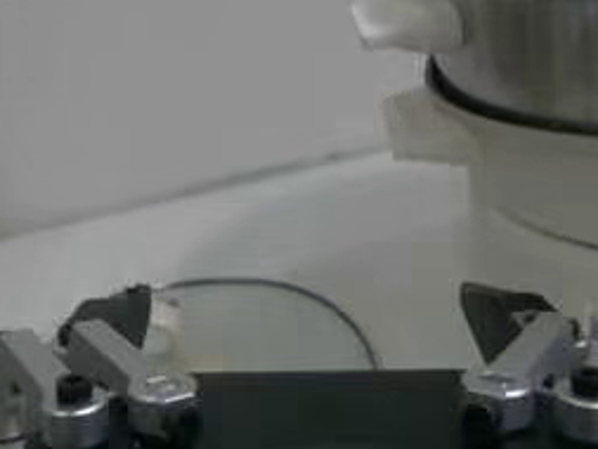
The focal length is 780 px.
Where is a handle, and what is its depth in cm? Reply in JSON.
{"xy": [405, 17], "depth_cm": 35.8}
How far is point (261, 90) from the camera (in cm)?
71.4
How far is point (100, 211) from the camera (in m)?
0.748
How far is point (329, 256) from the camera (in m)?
0.567
